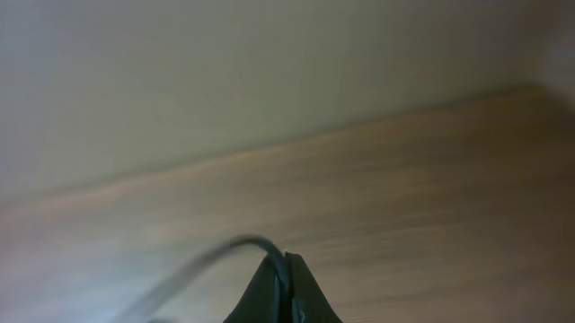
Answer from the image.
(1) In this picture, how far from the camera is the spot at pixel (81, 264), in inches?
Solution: around 20.5in
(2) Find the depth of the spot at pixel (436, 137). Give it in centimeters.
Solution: around 55.4cm
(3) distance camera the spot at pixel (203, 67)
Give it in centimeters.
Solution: around 48.8cm
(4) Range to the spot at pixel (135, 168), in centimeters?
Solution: around 63.9cm
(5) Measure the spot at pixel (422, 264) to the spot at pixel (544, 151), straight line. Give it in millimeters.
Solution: around 307mm
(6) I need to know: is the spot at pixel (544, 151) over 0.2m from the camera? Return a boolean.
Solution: true
